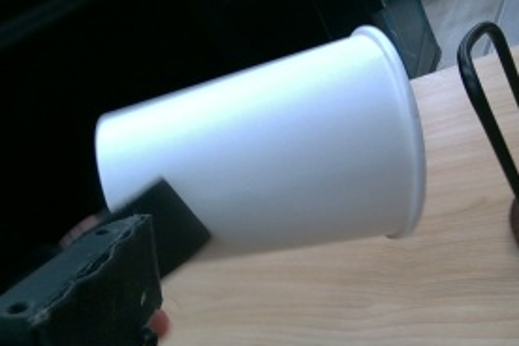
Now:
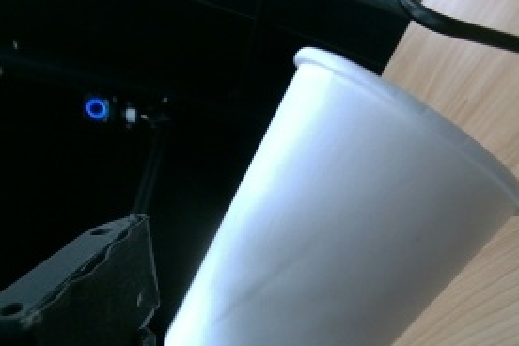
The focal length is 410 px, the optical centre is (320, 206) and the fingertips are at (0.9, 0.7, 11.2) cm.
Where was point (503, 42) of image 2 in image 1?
[496, 143]
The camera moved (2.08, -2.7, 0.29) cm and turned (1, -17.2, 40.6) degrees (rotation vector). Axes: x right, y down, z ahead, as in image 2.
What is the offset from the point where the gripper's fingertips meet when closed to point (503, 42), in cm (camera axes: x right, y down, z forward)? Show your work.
In image 1: (496, 143)
Lens distortion: small
Corrected for the turn = (496, 143) rotated by (-1, 17.2, -40.6) degrees = (552, -22)
Parallax in y = -22 - 42 = -64 px
Pixels from centre = -22 - 206 = -228 px
Depth = (focal length * move down - pixels from centre * move ahead) / parallax = (410 * (-2.7) - (-228) * 0.29) / (-64) = (-1107 - (-66.12)) / (-64) = -1040.88 / (-64) = 16.3 cm
Right of the camera = (x - centre x) * depth / focal length = (503 - 320) * 16.3 / 410 = 7.3 cm
Down from the camera = (y - centre y) * depth / focal length = (42 - 206) * 16.3 / 410 = -6.5 cm
Offset = (right, down, depth) - fingertips = (7.3, -6.5, 16.3) - (0.9, 0.7, 11.2) = (6.4, -7.2, 5.1) cm
Between the fingers? no
